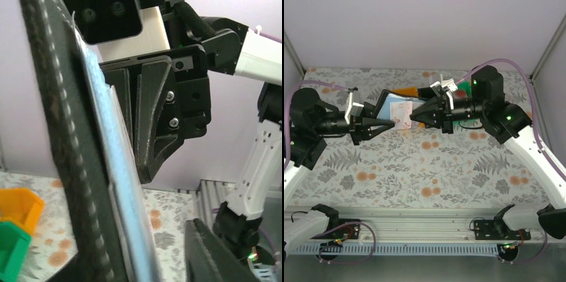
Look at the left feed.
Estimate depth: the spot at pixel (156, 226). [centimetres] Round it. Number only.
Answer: 67
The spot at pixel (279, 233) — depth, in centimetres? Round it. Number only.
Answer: 66
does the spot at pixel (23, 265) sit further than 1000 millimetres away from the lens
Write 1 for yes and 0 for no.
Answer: 0
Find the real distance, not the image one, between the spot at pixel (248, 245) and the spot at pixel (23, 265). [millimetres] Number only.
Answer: 482
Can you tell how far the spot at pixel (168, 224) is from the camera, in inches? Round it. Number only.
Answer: 27
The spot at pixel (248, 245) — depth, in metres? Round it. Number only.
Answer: 0.51
